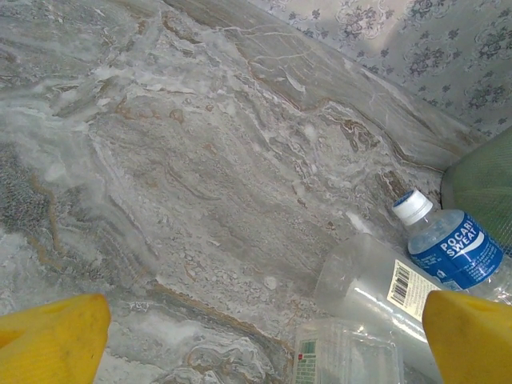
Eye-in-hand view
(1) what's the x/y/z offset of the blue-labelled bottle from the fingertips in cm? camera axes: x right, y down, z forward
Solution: 16.0, 1.2, 17.0
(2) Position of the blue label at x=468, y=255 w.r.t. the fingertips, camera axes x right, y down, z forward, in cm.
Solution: 17.3, 1.8, 16.7
